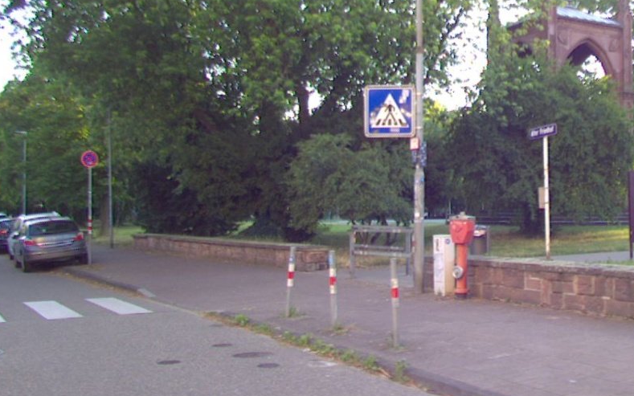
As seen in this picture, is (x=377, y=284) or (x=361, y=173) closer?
(x=377, y=284)

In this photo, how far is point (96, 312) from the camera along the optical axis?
13.9 meters

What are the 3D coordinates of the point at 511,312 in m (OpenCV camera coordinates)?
(2.60, 1.49, 10.50)

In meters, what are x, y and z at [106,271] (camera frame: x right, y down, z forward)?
(-5.50, 1.91, 23.21)

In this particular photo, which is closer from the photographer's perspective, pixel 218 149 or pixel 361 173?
pixel 361 173

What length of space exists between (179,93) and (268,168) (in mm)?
7922

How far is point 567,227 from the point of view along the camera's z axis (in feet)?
104

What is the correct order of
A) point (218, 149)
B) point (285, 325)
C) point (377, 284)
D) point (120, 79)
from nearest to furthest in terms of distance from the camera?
point (285, 325)
point (377, 284)
point (218, 149)
point (120, 79)

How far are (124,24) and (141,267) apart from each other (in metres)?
6.82

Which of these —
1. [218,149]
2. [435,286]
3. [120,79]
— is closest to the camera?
[435,286]

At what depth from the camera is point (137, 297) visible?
16378 mm

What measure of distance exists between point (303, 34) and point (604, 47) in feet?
60.2

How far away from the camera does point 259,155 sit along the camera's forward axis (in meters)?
23.7

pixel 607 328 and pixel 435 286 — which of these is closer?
pixel 607 328

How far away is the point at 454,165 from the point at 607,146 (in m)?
5.37

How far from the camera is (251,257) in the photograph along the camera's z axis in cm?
2084

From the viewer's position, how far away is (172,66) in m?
26.2

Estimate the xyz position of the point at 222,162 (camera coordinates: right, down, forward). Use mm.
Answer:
(-2563, -973, 23814)

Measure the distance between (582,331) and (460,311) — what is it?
89.9 inches

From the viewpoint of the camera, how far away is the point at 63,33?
89.4ft

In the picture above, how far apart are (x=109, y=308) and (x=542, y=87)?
1761cm

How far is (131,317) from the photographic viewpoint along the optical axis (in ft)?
42.1

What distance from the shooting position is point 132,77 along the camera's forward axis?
1025 inches
